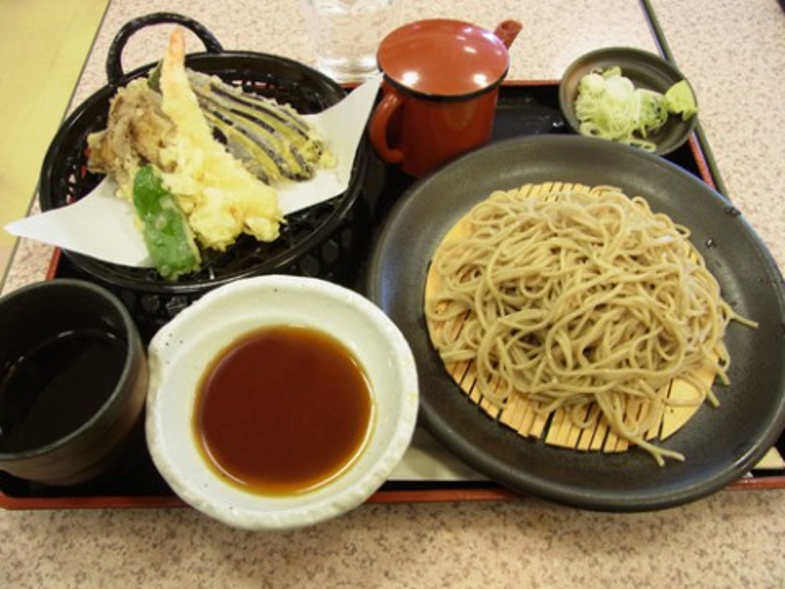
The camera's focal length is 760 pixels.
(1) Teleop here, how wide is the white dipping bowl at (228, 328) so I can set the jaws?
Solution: ~12.3cm.
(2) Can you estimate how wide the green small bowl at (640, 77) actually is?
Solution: ~9.6cm.
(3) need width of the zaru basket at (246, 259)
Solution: ~18.8cm.
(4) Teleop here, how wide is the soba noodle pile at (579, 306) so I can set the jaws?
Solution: ~16.2cm.
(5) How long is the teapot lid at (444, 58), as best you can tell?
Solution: ~7.7cm.
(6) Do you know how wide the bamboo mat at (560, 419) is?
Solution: ~14.4cm.
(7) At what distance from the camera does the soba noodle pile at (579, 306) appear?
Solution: ~39.8cm.
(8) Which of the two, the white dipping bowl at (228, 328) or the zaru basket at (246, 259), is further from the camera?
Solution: The zaru basket.
